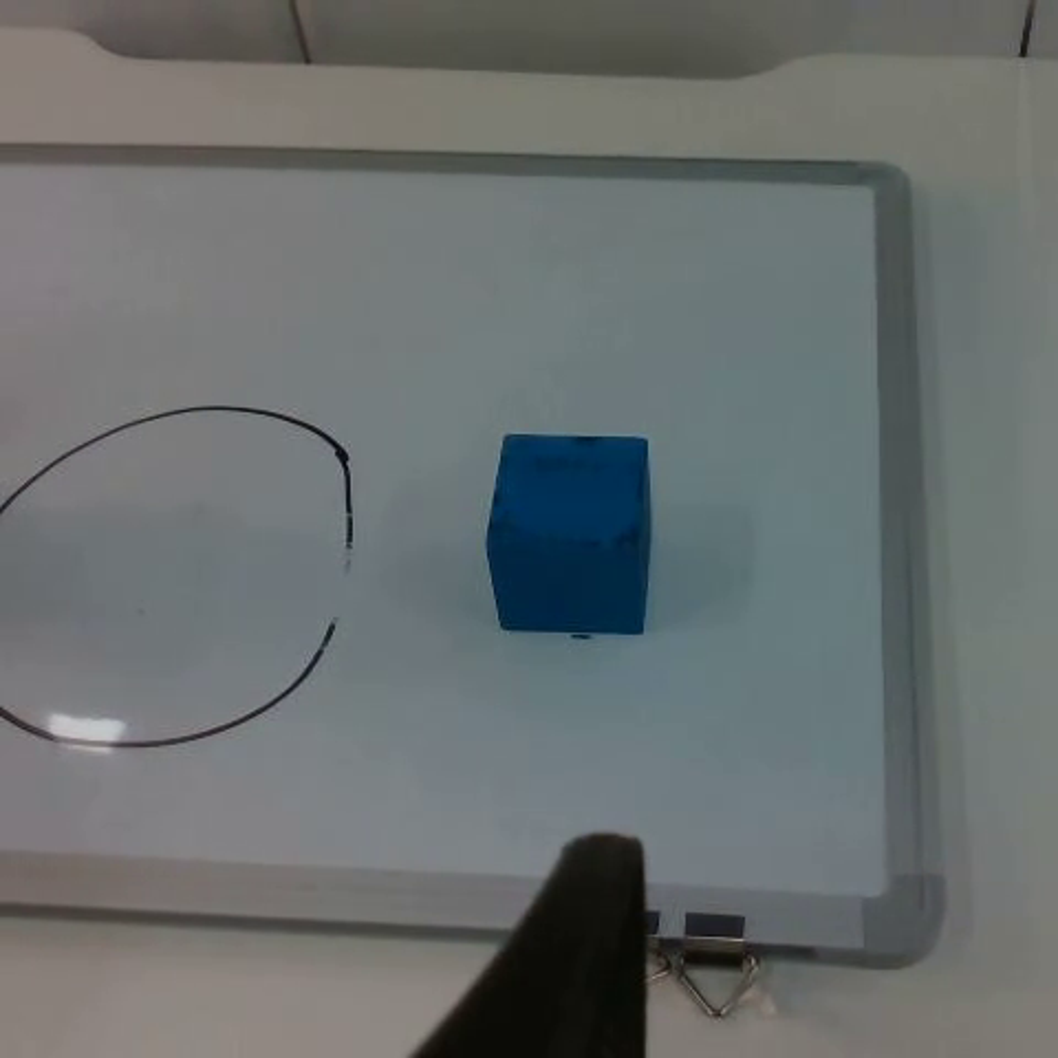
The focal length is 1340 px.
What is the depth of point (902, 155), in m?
0.652
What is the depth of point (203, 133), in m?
0.684
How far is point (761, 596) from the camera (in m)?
0.475
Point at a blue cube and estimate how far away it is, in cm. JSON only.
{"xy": [569, 512], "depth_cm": 43.0}
